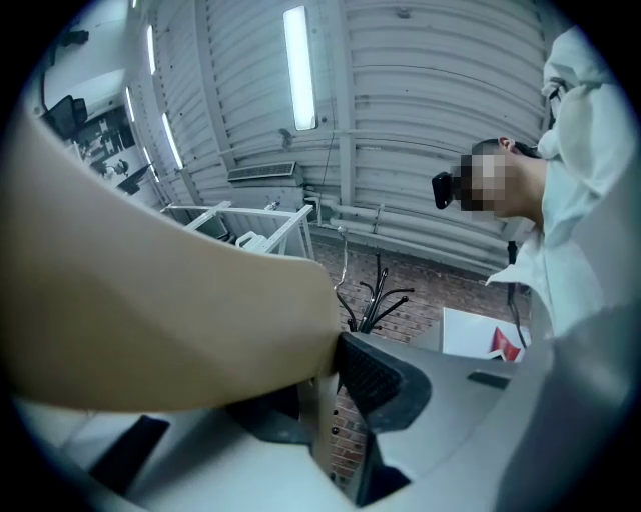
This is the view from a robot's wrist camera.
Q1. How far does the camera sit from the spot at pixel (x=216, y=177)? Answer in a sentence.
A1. From the lens, the spot at pixel (x=216, y=177) is about 2.53 metres away.

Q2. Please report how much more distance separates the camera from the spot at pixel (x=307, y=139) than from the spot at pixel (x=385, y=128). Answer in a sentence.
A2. From the camera, the spot at pixel (x=307, y=139) is more distant than the spot at pixel (x=385, y=128) by 0.37 metres.

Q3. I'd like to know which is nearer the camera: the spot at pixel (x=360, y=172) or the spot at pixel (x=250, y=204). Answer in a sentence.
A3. In the depth comparison of the spot at pixel (x=360, y=172) and the spot at pixel (x=250, y=204), the closer one is the spot at pixel (x=360, y=172).

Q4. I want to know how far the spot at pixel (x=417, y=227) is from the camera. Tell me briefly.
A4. The spot at pixel (x=417, y=227) sits 1.39 metres from the camera.

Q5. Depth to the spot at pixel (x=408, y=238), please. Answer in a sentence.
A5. From where the picture was taken, the spot at pixel (x=408, y=238) is about 1.40 metres away.

